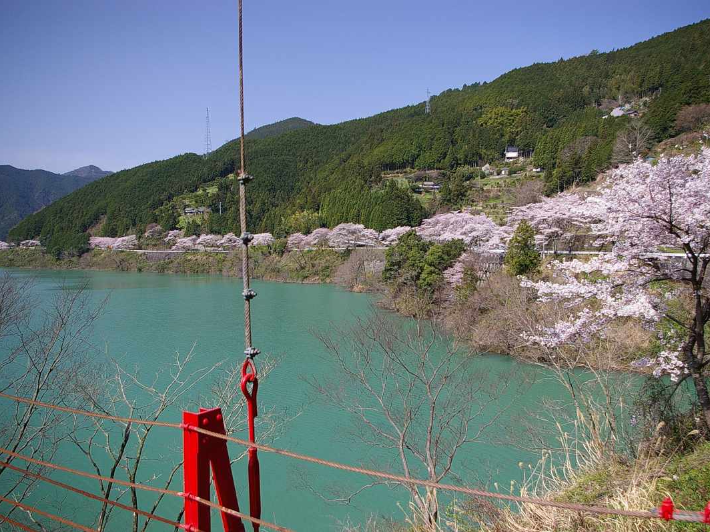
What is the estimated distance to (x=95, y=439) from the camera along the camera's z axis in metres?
7.66

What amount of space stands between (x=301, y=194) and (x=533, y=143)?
1880cm

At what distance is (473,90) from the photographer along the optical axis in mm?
52495

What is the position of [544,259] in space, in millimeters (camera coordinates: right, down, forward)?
(6047, -229, 14965)

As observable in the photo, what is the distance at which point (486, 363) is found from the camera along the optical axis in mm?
10207

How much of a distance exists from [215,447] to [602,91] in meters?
46.2

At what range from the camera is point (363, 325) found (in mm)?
9741

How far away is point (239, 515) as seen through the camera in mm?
1118

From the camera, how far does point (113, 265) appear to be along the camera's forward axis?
3754 centimetres

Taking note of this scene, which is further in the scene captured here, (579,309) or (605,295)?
(579,309)

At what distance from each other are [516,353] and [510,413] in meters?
3.04

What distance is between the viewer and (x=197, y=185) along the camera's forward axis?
160 ft

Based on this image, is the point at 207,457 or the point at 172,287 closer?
the point at 207,457

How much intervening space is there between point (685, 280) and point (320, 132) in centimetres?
5320

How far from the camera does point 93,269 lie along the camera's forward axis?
123ft

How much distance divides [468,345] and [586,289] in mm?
5399

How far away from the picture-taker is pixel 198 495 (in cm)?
126

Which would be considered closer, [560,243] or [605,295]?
[605,295]

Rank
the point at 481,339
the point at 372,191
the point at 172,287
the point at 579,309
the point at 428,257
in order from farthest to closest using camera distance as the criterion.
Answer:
the point at 372,191, the point at 172,287, the point at 428,257, the point at 481,339, the point at 579,309

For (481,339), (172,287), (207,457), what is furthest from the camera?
(172,287)

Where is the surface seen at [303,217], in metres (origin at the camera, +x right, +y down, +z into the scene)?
(-3.62, -3.51, 33.88)

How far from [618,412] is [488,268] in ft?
27.5

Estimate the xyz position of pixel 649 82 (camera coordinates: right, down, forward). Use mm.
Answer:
(22403, -13980, 35422)
